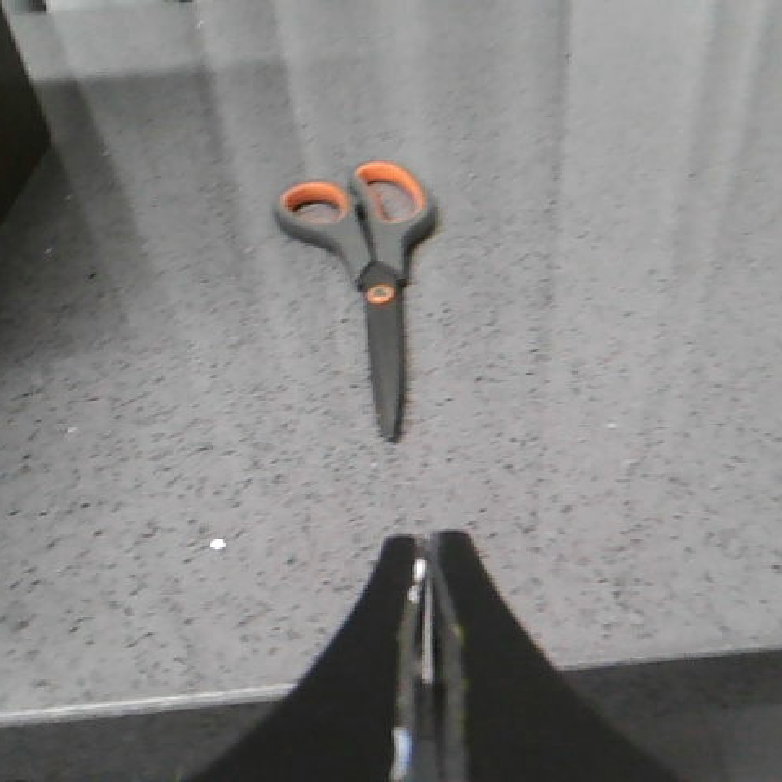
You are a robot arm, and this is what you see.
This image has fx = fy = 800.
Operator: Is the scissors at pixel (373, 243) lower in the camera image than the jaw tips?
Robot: No.
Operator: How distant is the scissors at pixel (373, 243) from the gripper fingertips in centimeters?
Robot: Roughly 27.9 centimeters.
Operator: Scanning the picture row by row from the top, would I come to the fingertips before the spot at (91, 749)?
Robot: Yes.
